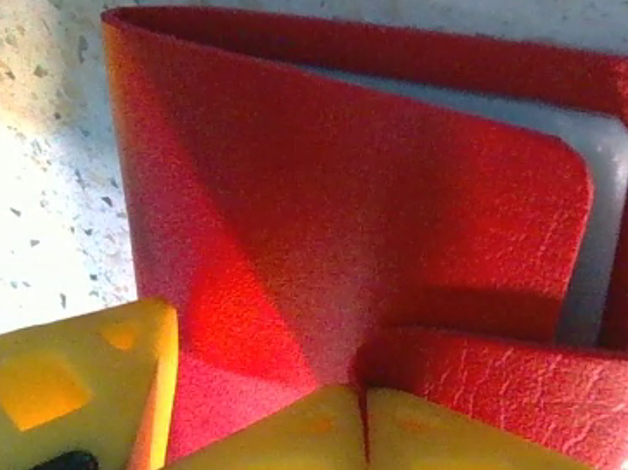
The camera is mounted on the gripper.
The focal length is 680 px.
Input: Give me the depth of the surface at <488, 329>. Tell me briefly.
Output: Estimated at 8.6 centimetres.
Input: The surface at <132, 166> — depth? Tell me briefly.
Output: 10.4 centimetres, roughly.
Input: Hey, which is nearer the camera, the surface at <116, 256> or the surface at <23, 458>? Tell me briefly.
Output: The nearer one is the surface at <23, 458>.
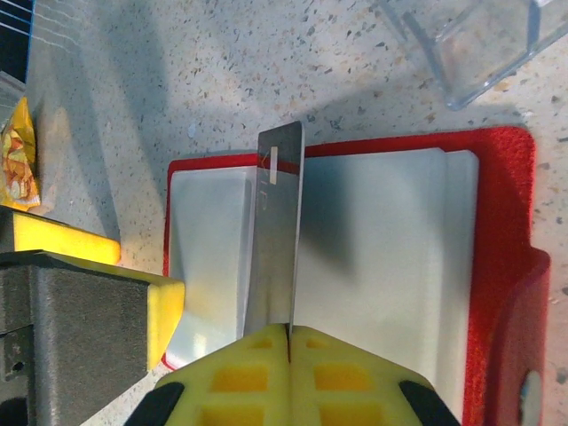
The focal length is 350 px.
Input: Give me the depth of the surface at <540, 347>. Tell me briefly.
Output: Estimated at 7.8 centimetres.
Input: The surface at <537, 335> — depth? Tell me briefly.
Output: 7.8 centimetres, roughly.
Input: Hey, which is nearer the camera, the surface at <352, 382> or the surface at <143, 223>? Tell me briefly.
Output: The nearer one is the surface at <352, 382>.
